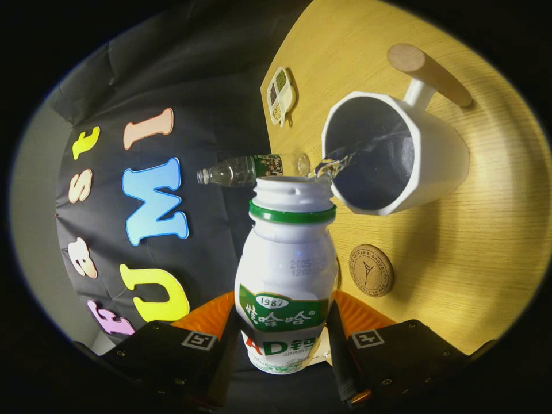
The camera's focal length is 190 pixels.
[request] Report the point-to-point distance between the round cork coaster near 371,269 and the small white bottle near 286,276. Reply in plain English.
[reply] About 21.1 centimeters.
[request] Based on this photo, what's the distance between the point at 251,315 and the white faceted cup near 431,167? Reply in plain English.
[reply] Around 12.9 centimeters.
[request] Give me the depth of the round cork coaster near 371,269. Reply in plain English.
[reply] It's 23.2 centimeters away.
